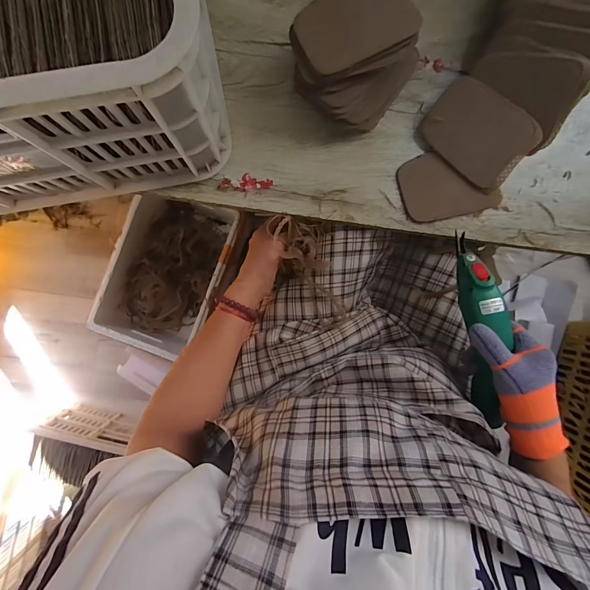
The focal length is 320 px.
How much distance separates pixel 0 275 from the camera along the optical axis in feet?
3.226

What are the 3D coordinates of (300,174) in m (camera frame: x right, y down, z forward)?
(0.006, -0.155, 0.405)

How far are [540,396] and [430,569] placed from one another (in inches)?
9.44

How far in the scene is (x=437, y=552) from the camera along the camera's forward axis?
180mm

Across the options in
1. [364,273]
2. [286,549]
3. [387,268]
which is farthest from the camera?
[387,268]

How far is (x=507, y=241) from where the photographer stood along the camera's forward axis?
1.380ft

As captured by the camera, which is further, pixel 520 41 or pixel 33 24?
pixel 520 41

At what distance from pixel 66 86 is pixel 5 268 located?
1099mm

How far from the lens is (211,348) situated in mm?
385

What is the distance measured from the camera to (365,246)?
430mm

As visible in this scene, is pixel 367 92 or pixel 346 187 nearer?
pixel 367 92

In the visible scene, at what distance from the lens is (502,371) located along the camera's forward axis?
1.113 ft

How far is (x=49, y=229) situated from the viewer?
95.9cm

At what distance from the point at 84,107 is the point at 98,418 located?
905mm

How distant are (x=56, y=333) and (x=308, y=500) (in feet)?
3.473

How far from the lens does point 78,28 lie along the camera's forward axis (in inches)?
8.76

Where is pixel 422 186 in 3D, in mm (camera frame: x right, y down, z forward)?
(164, -139, 406)

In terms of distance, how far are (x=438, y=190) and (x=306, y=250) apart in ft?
0.607

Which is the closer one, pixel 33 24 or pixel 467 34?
pixel 33 24

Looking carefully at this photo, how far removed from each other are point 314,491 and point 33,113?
0.327 meters

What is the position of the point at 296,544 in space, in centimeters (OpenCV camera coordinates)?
(0.1, 13.7, 17.3)

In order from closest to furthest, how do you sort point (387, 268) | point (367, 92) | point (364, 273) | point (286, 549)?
point (286, 549)
point (367, 92)
point (364, 273)
point (387, 268)

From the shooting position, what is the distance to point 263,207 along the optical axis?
40.5 cm
